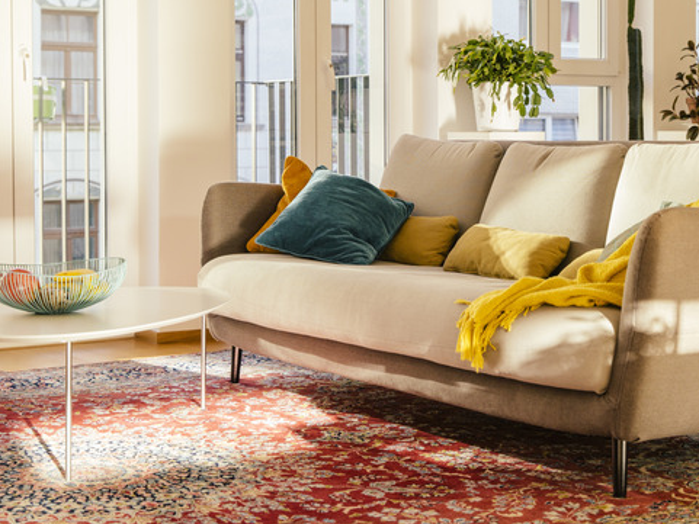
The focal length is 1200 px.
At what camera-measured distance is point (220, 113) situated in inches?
218

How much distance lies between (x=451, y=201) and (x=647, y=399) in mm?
1661

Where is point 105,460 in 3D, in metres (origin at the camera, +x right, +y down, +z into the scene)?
(-0.62, 0.51, 3.13)

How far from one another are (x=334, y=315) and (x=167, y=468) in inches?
27.2

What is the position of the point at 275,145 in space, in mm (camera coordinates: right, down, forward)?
(-359, -566, 5865)

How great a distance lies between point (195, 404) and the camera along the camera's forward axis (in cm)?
386

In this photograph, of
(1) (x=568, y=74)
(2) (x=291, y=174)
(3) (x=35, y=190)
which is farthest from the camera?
(1) (x=568, y=74)

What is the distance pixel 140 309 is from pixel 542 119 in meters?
3.63

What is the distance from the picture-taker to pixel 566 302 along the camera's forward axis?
8.96 ft

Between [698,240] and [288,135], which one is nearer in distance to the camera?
[698,240]

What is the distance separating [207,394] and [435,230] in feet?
3.09

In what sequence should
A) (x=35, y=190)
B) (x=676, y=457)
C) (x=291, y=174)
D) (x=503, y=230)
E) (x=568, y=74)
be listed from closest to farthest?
1. (x=676, y=457)
2. (x=503, y=230)
3. (x=291, y=174)
4. (x=35, y=190)
5. (x=568, y=74)

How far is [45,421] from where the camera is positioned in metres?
3.63

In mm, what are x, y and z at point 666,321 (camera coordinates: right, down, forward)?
(697, 131, 2604)

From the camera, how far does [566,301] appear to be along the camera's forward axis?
2.73 metres

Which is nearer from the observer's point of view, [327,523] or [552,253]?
[327,523]

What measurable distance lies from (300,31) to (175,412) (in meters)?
2.67

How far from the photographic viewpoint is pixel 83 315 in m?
3.17

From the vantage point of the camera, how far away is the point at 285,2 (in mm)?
5862

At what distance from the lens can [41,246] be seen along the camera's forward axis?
5.39 m

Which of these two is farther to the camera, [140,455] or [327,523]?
[140,455]

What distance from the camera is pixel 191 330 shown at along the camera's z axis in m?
5.60

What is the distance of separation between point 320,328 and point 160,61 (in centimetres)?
228
